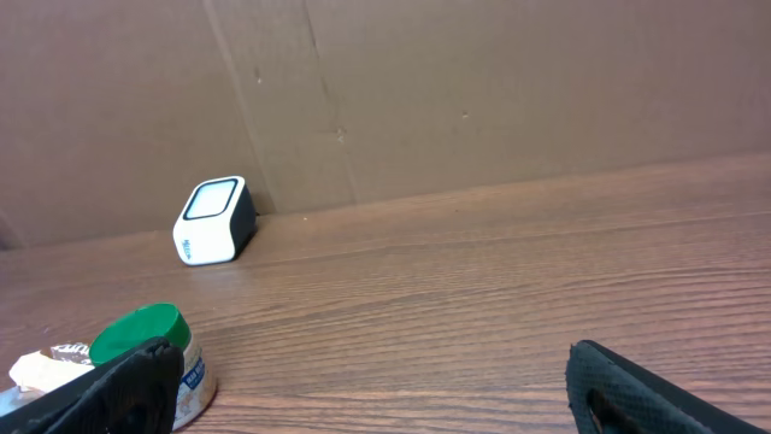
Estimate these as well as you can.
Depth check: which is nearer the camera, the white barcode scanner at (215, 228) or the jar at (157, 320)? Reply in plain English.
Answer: The jar, I think.
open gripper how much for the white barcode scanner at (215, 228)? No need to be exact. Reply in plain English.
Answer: I'd say 120 millimetres.
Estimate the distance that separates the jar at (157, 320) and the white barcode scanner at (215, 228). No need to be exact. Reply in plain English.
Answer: 246 millimetres or so.
